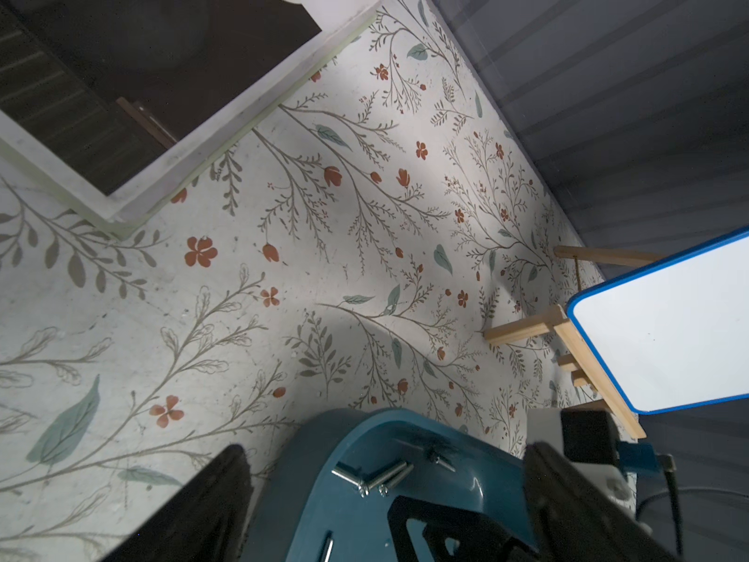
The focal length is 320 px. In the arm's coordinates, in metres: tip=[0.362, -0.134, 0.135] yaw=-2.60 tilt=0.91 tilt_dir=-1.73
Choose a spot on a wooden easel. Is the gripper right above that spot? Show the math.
Wooden easel: pixel (582, 364)
Where the gripper would land: (254, 402)
Error right in the image ~ 0.268 m
Error up in the image ~ 0.014 m
Image right, in the arm's axes = (cos(yaw), sin(yaw)) = (cos(-2.60), sin(-2.60)) = (-0.857, -0.516)
Image up, in the arm's axes = (-sin(yaw), cos(yaw)) = (0.516, -0.857)
Move = error right * image right + error up * image up = 0.268 * (-0.857, -0.516) + 0.014 * (0.516, -0.857) = (-0.222, -0.150) m
Target = tip + move = (0.362, -0.134) + (-0.222, -0.150) = (0.140, -0.284) m
Length of the move = sqrt((-0.222)**2 + (-0.150)**2) = 0.268 m
Lined up (within 0.02 m)? 0.268 >= 0.02, so no
